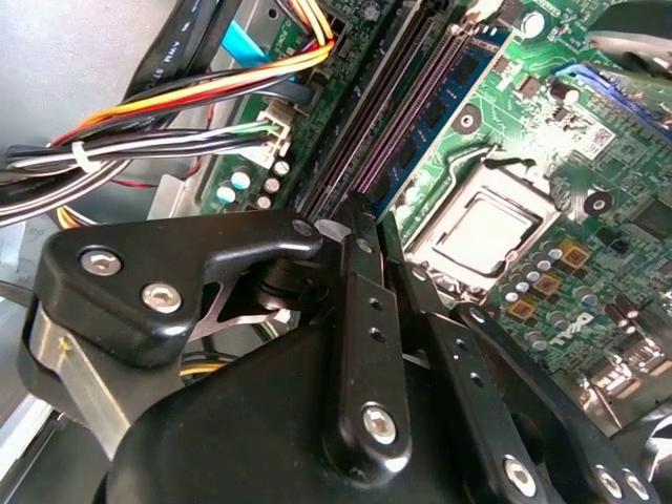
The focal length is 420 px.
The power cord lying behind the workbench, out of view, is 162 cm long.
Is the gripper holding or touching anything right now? Its fingertips are closed in around the near end of the blue memory stick and its slots, though the exact contact is hard to see.
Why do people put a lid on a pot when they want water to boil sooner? A lid traps heat and steam, so less energy escapes and the water heats up faster.
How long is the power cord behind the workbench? The power cord behind the workbench is 162 cm long.
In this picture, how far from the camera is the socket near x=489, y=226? 187mm
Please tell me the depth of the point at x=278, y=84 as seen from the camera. 124mm
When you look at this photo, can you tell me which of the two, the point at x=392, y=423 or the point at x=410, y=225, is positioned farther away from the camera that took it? the point at x=410, y=225
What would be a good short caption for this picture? Black robotic gripper inside an open computer
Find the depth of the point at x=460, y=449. 74mm
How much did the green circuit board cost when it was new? I can't tell what the board cost from a photo.
